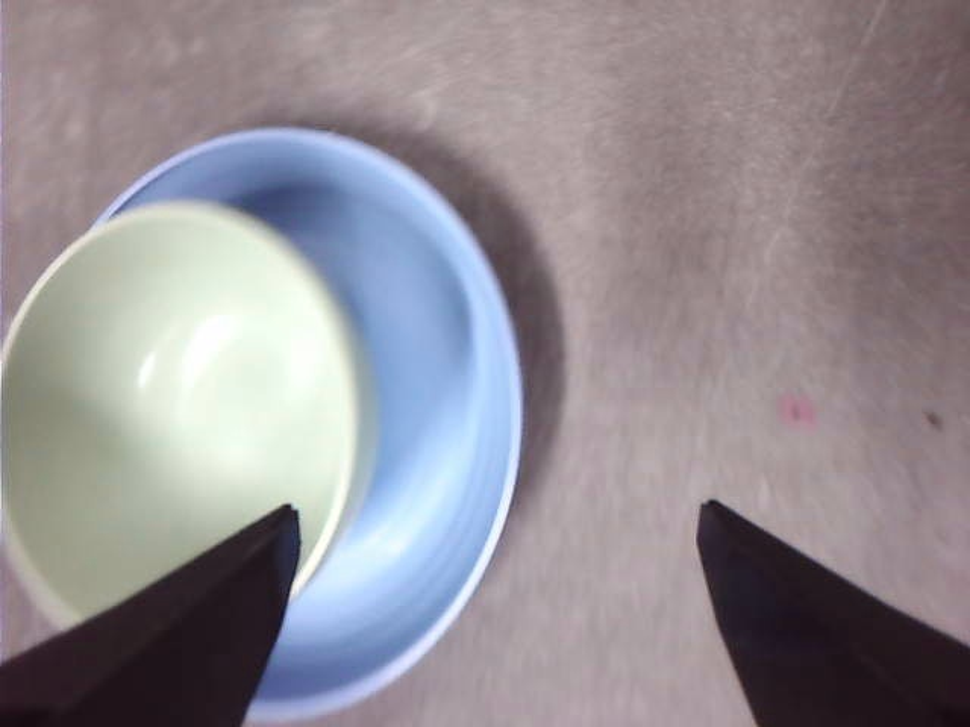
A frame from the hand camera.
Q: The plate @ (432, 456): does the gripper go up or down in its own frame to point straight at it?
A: down
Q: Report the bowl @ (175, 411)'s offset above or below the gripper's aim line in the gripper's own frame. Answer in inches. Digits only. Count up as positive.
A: -1.8
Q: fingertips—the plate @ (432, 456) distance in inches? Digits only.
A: 4.8
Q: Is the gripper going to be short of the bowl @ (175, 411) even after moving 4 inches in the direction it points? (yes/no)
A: yes
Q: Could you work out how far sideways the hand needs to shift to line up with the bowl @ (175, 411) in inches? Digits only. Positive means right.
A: -5.1
